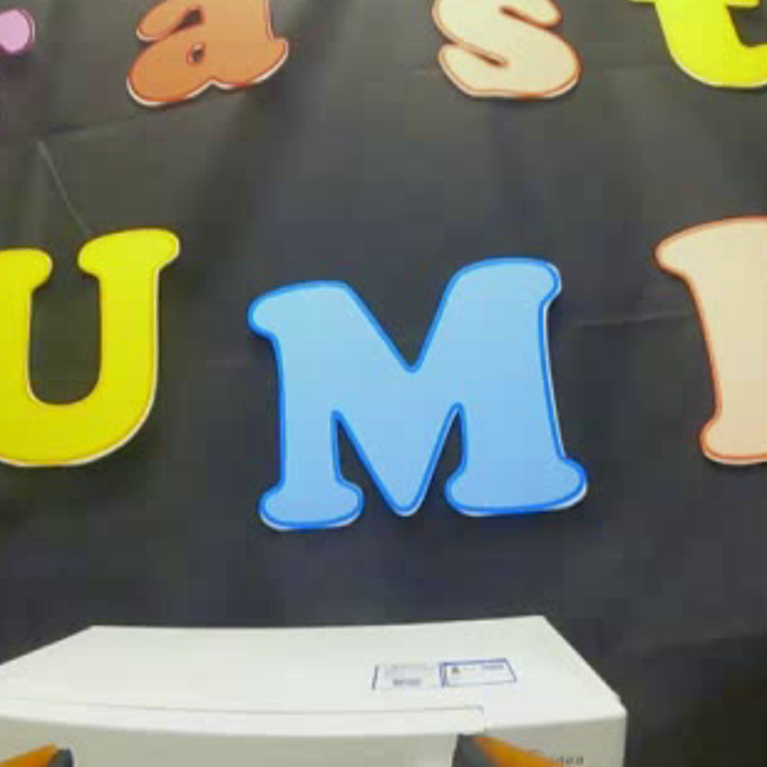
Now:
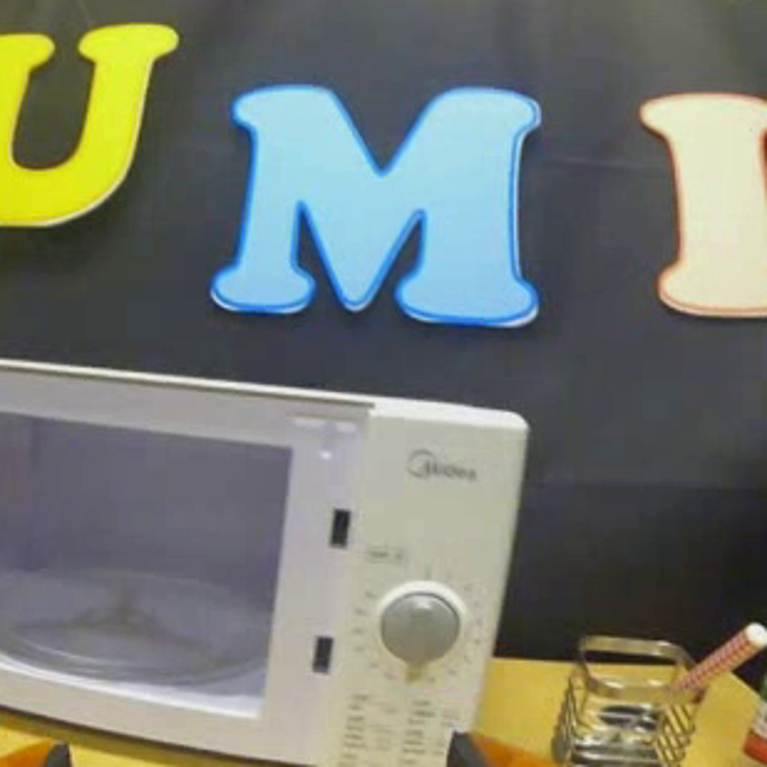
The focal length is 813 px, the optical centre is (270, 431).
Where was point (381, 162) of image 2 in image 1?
[408, 357]
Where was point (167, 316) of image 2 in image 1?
[220, 544]
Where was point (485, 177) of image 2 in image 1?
[515, 357]
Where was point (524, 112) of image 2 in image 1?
[545, 280]
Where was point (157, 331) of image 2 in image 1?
[213, 560]
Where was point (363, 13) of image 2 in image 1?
[361, 187]
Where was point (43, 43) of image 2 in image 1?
[40, 259]
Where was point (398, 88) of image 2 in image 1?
[412, 271]
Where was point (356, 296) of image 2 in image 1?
[406, 501]
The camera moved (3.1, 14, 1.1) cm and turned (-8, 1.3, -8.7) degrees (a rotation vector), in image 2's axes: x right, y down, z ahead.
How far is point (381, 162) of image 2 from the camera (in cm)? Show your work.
In image 1: (408, 357)
Lens distortion: too large to triangulate
Depth by eye ~ 80.5 cm
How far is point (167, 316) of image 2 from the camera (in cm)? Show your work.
In image 1: (220, 544)
Lens distortion: too large to triangulate
Depth by eye ~ 82.8 cm
